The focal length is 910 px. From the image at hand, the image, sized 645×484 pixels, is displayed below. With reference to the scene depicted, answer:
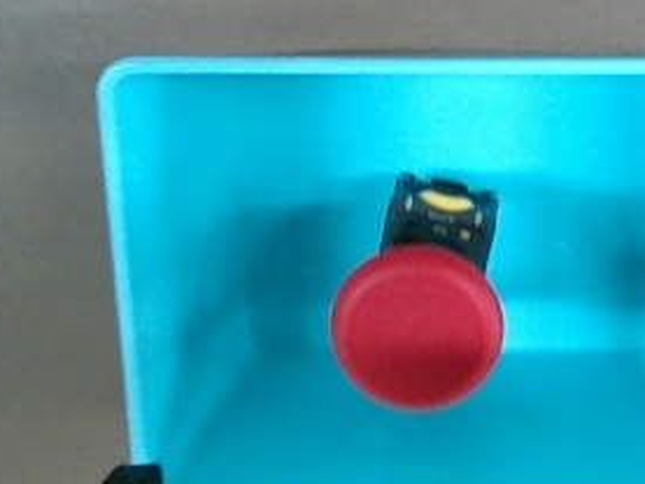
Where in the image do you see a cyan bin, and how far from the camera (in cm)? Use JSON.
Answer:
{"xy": [131, 271], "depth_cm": 21.8}

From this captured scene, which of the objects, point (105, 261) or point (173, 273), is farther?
point (105, 261)

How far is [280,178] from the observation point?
27.5 centimetres

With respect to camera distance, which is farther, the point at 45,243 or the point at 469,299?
the point at 45,243

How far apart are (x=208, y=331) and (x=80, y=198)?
6.2 centimetres

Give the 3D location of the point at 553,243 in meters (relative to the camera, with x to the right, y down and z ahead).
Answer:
(0.069, 0.001, 0.266)

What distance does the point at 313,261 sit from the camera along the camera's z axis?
282 millimetres

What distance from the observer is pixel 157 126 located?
8.77 inches

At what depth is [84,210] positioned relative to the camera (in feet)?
0.953

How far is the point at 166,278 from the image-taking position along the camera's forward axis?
23.5 cm

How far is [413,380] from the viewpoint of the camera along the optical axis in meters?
0.203

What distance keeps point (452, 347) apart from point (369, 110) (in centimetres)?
9.0

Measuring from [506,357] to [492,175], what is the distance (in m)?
0.057

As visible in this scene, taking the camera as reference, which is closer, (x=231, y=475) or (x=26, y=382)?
(x=231, y=475)

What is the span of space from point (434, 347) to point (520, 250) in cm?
8.0

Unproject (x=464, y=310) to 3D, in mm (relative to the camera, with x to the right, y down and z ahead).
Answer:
(31, 15, 196)

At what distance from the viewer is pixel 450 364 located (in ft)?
0.658

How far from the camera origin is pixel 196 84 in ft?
0.791
